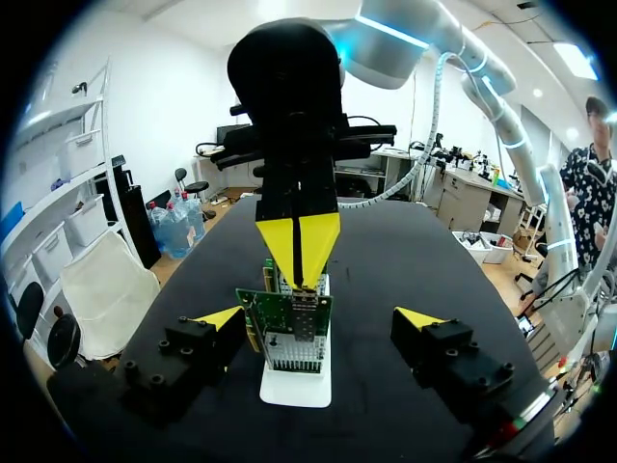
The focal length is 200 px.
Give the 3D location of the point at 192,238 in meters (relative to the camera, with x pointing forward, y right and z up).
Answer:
(1.644, -1.177, -0.027)

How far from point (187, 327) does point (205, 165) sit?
10.455 feet

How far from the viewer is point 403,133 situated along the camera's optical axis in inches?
100.24

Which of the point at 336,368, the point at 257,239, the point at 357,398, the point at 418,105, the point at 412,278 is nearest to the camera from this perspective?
the point at 357,398

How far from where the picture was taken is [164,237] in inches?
57.14

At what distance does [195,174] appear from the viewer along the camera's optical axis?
2.38 metres

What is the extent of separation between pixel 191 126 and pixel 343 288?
9.474 ft

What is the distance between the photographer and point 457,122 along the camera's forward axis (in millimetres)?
2223

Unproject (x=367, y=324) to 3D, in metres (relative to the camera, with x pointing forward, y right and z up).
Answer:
(0.269, 0.073, -0.129)

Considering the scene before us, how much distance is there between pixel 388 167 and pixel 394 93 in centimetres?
120.1

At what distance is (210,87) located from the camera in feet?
6.97

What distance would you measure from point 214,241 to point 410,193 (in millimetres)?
2666

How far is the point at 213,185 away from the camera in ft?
9.42

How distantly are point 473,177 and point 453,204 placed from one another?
0.62 metres

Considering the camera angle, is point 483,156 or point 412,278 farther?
point 483,156

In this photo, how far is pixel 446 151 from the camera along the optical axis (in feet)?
5.59

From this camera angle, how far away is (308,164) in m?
0.13

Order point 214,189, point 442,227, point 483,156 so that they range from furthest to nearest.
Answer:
point 214,189 → point 483,156 → point 442,227

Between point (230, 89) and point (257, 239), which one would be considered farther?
point (230, 89)

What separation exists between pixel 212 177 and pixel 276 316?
327.7 cm

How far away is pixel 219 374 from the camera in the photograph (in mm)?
68

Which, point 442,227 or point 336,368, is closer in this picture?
point 336,368

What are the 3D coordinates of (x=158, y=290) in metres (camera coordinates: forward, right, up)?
(0.664, -0.699, -0.241)
